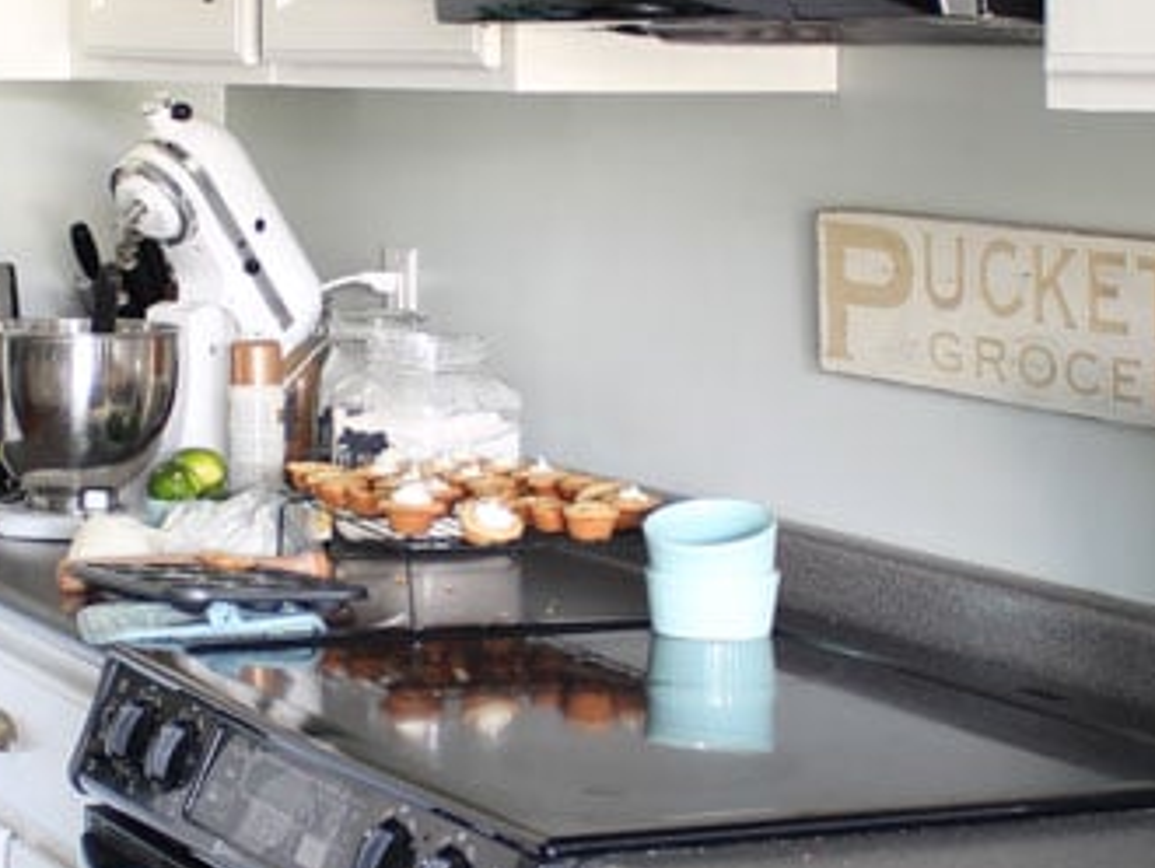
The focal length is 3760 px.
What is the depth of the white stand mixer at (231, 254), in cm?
387.7
